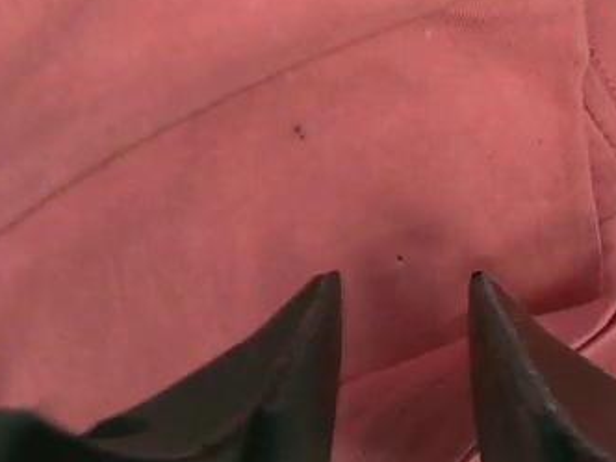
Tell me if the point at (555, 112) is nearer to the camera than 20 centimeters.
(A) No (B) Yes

B

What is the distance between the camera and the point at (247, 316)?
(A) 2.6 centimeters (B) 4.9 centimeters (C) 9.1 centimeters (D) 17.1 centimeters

D

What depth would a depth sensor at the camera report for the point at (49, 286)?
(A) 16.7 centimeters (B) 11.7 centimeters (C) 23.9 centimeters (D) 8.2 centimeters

A

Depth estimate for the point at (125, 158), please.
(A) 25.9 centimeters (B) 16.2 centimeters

B

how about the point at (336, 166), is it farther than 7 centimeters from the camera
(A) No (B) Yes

B

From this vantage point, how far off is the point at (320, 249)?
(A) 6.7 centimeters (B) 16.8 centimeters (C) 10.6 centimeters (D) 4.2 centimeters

B

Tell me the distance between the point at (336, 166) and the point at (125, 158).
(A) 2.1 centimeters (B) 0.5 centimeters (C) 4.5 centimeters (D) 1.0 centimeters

C

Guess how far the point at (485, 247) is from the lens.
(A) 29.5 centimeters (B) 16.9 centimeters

B

